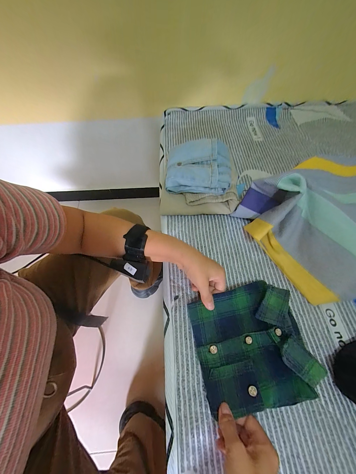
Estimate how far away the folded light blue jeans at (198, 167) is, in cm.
44.8
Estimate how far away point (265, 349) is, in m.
0.275
